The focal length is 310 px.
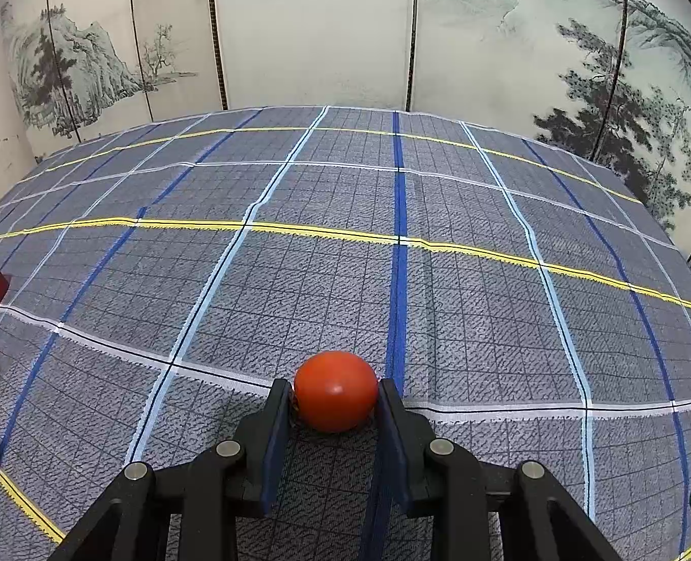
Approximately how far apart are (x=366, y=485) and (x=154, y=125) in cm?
62.7

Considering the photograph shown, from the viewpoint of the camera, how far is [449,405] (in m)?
0.120

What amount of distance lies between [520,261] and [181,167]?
32.8 centimetres

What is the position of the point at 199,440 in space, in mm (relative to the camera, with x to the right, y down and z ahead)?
(-60, 64, 105)

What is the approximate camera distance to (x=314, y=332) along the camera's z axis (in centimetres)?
14.5

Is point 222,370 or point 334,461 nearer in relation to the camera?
point 334,461

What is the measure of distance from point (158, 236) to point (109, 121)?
4.273 feet

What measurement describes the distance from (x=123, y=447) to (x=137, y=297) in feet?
0.304

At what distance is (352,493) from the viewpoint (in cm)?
9.5

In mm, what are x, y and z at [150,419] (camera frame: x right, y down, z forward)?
(-87, 60, 109)

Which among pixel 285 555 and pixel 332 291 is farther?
pixel 332 291

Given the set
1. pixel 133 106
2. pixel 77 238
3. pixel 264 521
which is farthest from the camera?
pixel 133 106

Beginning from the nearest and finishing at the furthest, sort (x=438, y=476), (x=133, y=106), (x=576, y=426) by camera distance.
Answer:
(x=438, y=476), (x=576, y=426), (x=133, y=106)

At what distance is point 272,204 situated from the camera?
0.224 meters

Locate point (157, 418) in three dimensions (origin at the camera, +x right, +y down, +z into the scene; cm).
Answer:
(-8.2, 5.9, 10.9)

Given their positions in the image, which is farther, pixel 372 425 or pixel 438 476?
pixel 372 425

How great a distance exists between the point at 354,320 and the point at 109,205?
0.276 metres

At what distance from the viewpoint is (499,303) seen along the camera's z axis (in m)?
0.161

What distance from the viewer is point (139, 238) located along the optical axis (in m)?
0.200

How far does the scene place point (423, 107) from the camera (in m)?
0.685

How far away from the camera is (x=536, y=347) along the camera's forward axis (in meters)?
0.141

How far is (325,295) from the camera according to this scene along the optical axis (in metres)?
0.162

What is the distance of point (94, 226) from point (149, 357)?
0.183 meters
